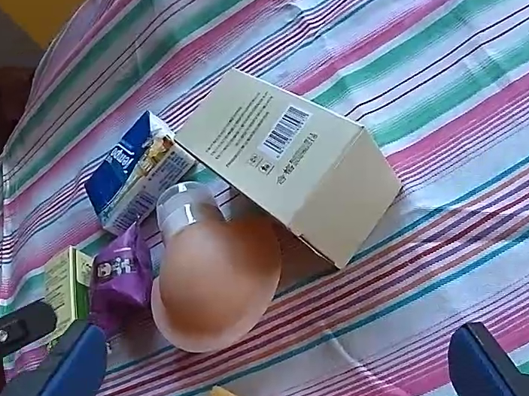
(1) What width must the gripper clear to close on the small box at [311, 165] (inches)? Return JSON.
Solution: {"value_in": 1.9}
(2) Of the purple snack packet at [119, 294] and the small box at [311, 165], which lies nearer to the camera? Return JSON.
Solution: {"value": "small box"}
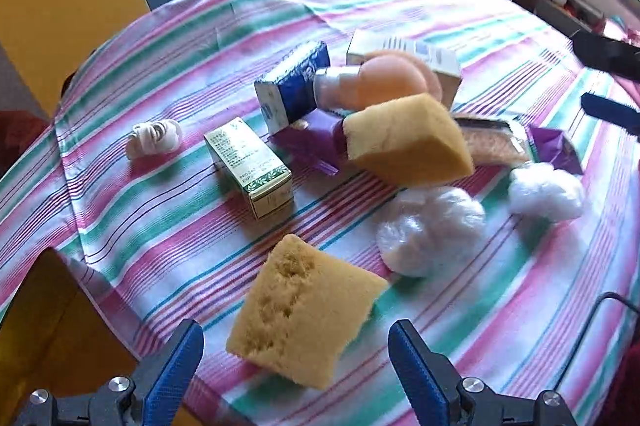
(3) What width must the gripper clear to close on the yellow sponge at [308, 304] (inches)? Return JSON.
Solution: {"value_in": 2.3}
(4) Of the striped cloth and the yellow sponge at [308, 304], which lies nearer to the camera? Return JSON.
Solution: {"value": "yellow sponge"}
